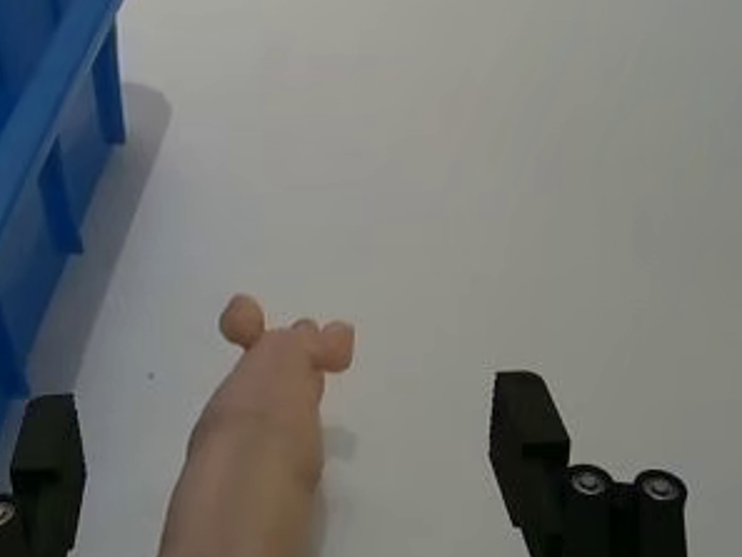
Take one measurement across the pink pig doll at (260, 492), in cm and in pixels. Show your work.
Real size ~ 3.0 cm
Endpoints: (182, 469), (321, 511)
Apparent size = sqrt((321 - 182)**2 + (511 - 469)**2) = 145 px
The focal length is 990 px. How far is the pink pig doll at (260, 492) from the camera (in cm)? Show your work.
Depth = focal length * real size / apparent size = 990 * 3.0 / 145 = 20.5 cm
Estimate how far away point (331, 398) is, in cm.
26.0
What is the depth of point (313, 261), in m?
0.292
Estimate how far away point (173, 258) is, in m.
0.292
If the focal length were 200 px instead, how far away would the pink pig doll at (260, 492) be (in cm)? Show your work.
Depth = focal length * real size / apparent size = 200 * 3.0 / 145 = 4.1 cm
